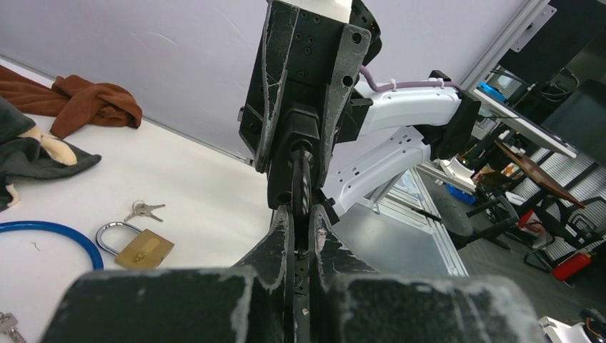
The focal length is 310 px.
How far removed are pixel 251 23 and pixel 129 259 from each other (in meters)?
0.513

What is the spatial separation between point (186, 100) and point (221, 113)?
0.289ft

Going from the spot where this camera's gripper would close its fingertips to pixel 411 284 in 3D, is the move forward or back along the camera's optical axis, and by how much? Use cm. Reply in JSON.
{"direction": "back", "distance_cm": 11.5}

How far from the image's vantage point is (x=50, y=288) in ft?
1.202

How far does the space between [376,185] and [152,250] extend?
36.7 centimetres

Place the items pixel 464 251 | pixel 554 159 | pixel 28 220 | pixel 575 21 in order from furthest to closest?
1. pixel 554 159
2. pixel 464 251
3. pixel 575 21
4. pixel 28 220

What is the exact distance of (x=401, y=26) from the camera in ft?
2.134

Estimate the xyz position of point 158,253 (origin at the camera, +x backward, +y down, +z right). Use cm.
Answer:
(-45.2, 11.9, -22.0)

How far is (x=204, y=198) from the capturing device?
597 millimetres

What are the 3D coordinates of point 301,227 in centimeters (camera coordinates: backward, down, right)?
(-11.7, 2.1, -0.2)

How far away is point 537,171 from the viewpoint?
332.6 centimetres

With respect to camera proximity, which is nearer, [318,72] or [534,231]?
[318,72]

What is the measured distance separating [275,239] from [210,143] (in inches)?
30.17

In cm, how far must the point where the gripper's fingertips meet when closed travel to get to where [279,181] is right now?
3.6

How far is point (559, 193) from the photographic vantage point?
3092mm

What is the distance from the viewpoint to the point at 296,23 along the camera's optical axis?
0.725 ft

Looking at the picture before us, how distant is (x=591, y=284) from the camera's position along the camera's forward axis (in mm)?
3184

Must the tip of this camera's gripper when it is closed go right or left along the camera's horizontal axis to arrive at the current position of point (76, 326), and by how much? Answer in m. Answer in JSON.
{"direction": "left", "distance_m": 0.022}

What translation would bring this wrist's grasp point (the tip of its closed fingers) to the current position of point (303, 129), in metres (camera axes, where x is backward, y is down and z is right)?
(-0.020, -0.042, -0.001)

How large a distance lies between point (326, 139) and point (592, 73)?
4312 mm

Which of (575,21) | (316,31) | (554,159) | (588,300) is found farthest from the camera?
(554,159)

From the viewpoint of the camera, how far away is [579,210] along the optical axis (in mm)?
3311

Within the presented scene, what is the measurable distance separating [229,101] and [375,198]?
484 mm

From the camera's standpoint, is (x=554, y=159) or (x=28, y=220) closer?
(x=28, y=220)

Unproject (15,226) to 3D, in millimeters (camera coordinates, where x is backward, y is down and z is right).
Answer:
(-393, 68, -375)

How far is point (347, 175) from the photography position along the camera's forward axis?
0.528 m

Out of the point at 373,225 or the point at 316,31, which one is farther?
the point at 373,225
